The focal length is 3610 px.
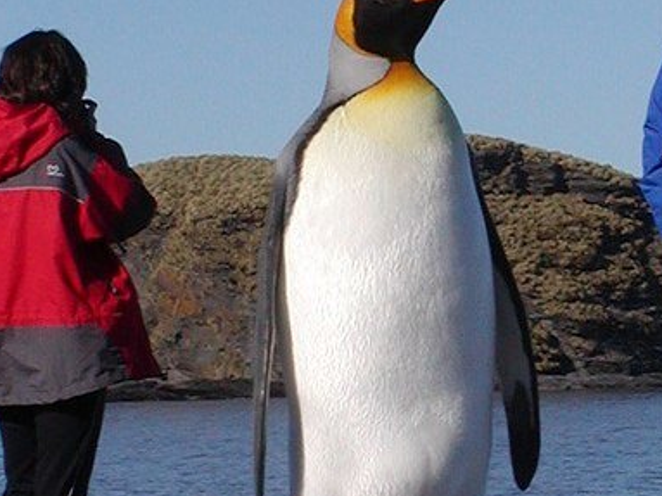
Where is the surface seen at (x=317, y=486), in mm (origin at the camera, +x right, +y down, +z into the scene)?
(-35, 602, 9101)

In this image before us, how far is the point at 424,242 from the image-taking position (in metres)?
8.98

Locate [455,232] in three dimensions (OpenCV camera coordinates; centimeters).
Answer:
(31, -4, 907)

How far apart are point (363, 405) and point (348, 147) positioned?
2.14ft

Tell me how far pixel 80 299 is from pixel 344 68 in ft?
3.11

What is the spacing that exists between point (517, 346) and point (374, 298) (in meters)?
0.82

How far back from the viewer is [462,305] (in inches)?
356

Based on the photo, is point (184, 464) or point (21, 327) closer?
point (21, 327)

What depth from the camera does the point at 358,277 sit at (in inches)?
354

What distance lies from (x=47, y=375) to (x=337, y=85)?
1.08 meters

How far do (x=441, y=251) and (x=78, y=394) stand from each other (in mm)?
1114

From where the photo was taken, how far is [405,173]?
9005mm

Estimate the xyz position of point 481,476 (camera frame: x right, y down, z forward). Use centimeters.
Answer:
(38, 58, 913)

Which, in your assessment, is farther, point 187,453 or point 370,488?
point 187,453

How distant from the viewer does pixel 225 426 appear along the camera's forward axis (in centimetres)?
7644

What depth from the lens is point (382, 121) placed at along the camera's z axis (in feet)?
29.8

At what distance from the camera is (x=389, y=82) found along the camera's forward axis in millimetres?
9224

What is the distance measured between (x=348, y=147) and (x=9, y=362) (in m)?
1.18

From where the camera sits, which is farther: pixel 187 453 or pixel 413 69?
pixel 187 453

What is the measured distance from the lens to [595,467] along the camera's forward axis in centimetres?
3747

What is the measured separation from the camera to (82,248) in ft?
31.8
